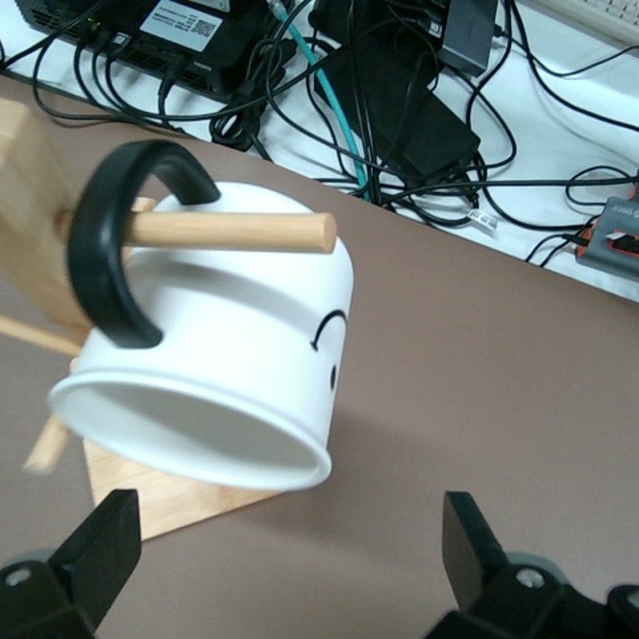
left/right + up/down from the gripper's centerline to the wooden peg
[cm] Answer: The move is 1.1 cm left and 8.8 cm up.
